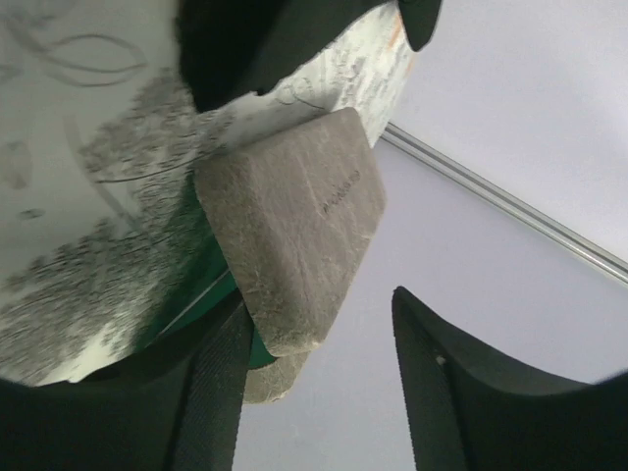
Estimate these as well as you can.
Query: Roughly how far is point (x=356, y=244) from point (x=397, y=183) in the actual scene? No need to be exact. Tell me briefly.
Result: The 3D distance between point (x=356, y=244) and point (x=397, y=183) comes to 689 millimetres.
Query: Depth to point (x=484, y=393), please. No need to be exact. Tell me briefly.
Result: Seen from the camera, point (x=484, y=393) lies at a depth of 62 millimetres.
Query: Does point (x=397, y=183) fall at a range of less than 590 millimetres from the camera? Yes or no?
Result: no
